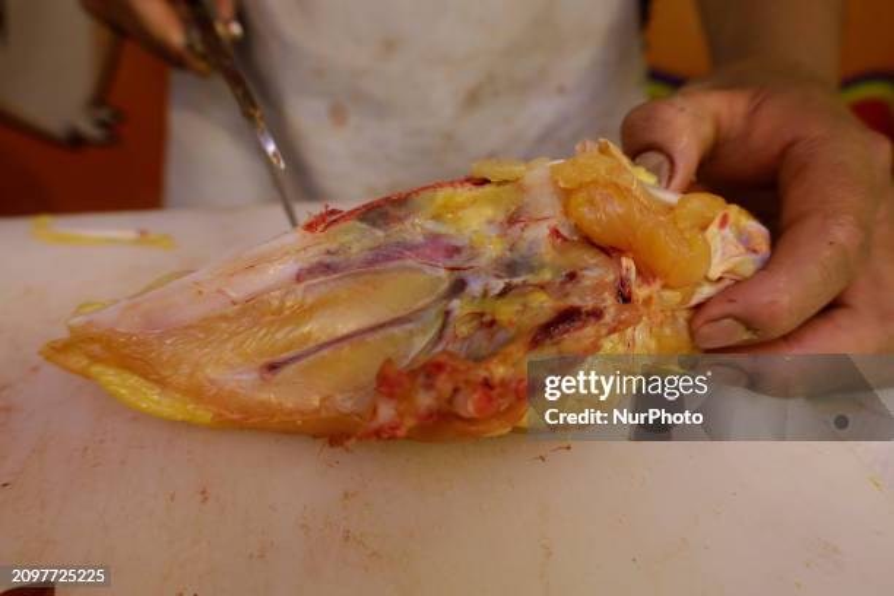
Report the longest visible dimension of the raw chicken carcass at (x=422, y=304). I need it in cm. 20.0
